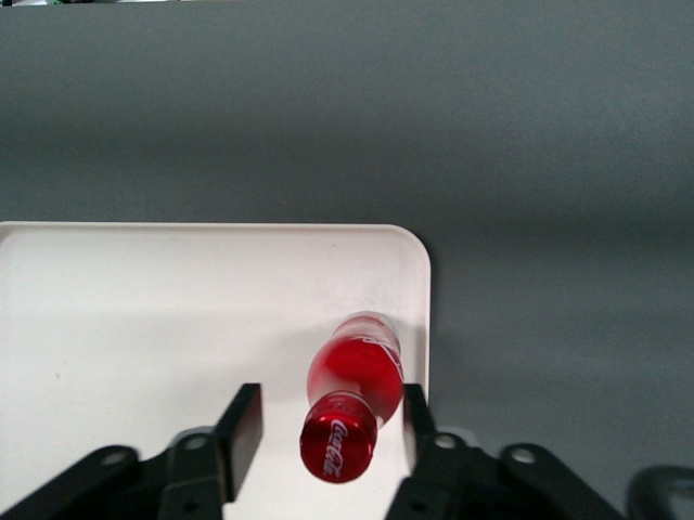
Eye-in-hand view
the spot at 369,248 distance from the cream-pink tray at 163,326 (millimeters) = 181
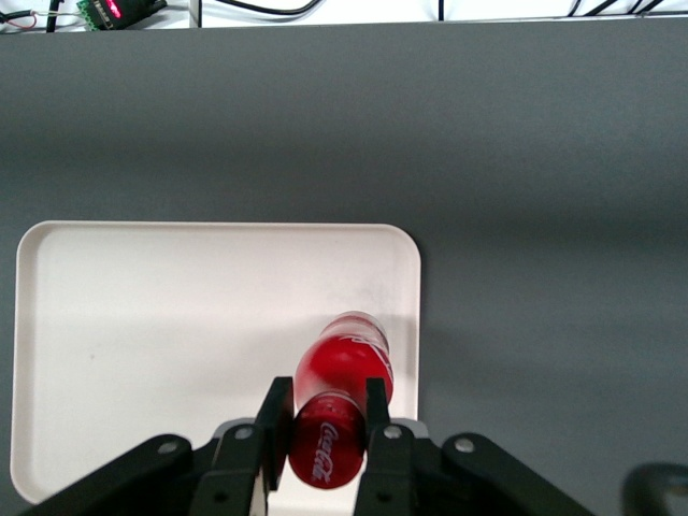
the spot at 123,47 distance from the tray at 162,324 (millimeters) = 267
